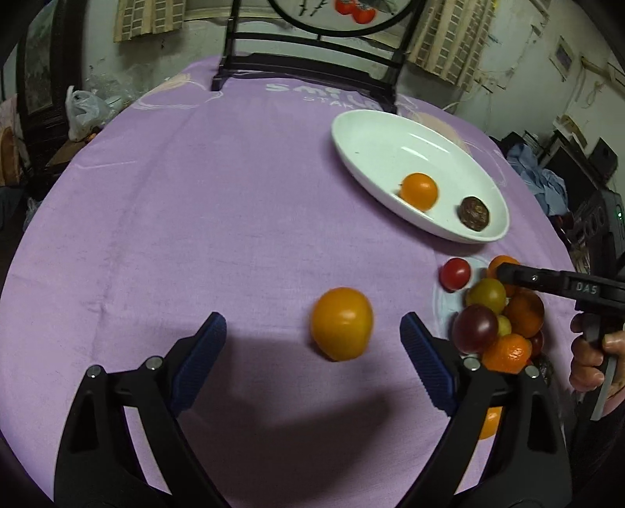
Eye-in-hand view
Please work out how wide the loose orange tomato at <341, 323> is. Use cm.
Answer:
About 3 cm
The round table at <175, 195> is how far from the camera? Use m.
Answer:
About 0.17 m
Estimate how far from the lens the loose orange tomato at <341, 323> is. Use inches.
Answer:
About 5 in
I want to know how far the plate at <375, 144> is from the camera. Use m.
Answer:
About 0.30 m
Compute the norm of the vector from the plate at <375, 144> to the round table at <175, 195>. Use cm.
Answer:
About 26 cm
